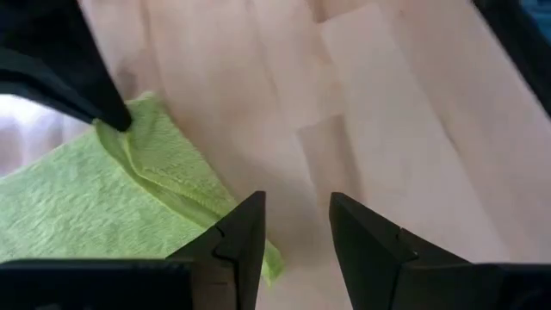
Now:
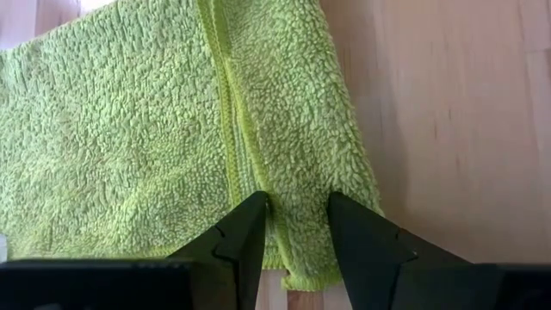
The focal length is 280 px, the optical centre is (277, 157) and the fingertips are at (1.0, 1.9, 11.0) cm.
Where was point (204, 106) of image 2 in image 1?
[120, 214]
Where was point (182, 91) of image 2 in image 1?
[103, 207]
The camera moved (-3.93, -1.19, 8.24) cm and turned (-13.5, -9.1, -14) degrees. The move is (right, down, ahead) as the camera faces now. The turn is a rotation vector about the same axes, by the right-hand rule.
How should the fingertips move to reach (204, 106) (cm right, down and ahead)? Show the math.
In image 1: (120, 214)
Lens distortion: small, but the parallax is too slight for a reliable depth
Depth ≈ 13.2 cm
Right of the camera = (x − centre x) × depth ÷ focal length = (204 − 277) × 13.2 ÷ 280 = -3.4 cm
Down from the camera = (y − centre y) × depth ÷ focal length = (106 − 157) × 13.2 ÷ 280 = -2.4 cm
From the fingertips = (right, down, depth) − fingertips = (-3.4, -2.4, 13.2) − (1.0, 1.9, 11.0) = (-4.4, -4.3, 2.2) cm
Would the fingertips close on that exact spot? no
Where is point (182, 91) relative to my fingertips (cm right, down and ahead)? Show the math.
In image 1: (103, 207)
Lens distortion: small, but the parallax is too slight for a reliable depth
Depth ≈ 13.5 cm
Right of the camera = (x − centre x) × depth ÷ focal length = (182 − 277) × 13.5 ÷ 280 = -4.6 cm
Down from the camera = (y − centre y) × depth ÷ focal length = (91 − 157) × 13.5 ÷ 280 = -3.2 cm
From the fingertips = (right, down, depth) − fingertips = (-4.6, -3.2, 13.5) − (1.0, 1.9, 11.0) = (-5.6, -5.1, 2.5) cm
Would the fingertips close on that exact spot? no
